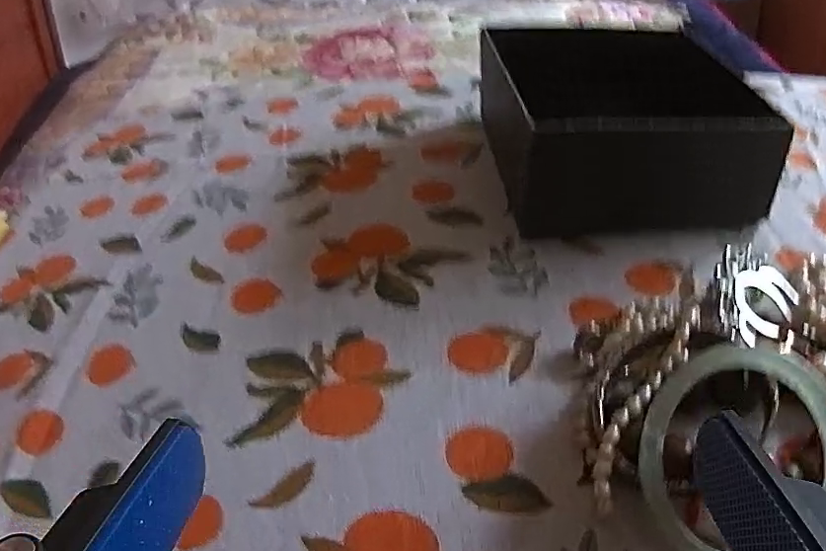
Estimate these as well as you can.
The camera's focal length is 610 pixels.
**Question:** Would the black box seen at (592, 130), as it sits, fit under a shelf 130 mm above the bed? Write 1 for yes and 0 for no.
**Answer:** 1

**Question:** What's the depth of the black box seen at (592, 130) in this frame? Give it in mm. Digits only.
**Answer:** 230

